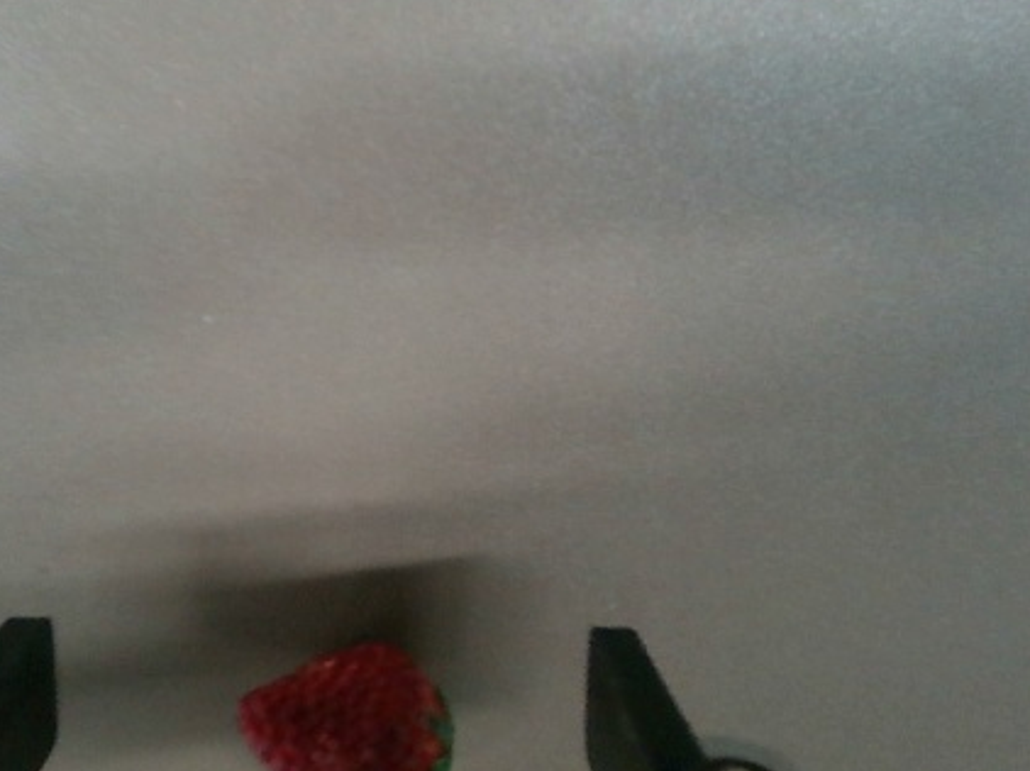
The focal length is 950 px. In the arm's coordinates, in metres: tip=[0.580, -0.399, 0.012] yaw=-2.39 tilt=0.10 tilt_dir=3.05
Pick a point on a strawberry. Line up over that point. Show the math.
Strawberry: at (350, 728)
Where the gripper would land: (321, 678)
Gap right in the picture: about 0.004 m
Gap up in the picture: about -0.007 m
Picture right, in the arm's axes = (cos(yaw), sin(yaw)) = (cos(-2.39), sin(-2.39)) = (-0.731, -0.683)
Picture up, in the arm's axes = (-sin(yaw), cos(yaw)) = (0.683, -0.731)
Move = gap right * picture right + gap up * picture up = 0.004 * (-0.731, -0.683) + (-0.007) * (0.683, -0.731) = (-0.008, 0.002) m
New position = tip + move = (0.580, -0.399) + (-0.008, 0.002) = (0.572, -0.397) m
Distance to move = sqrt((-0.008)^2 + 0.002^2) = 0.008 m
Lined up before the move (within 0.02 m)? 0.008 < 0.02, so yes
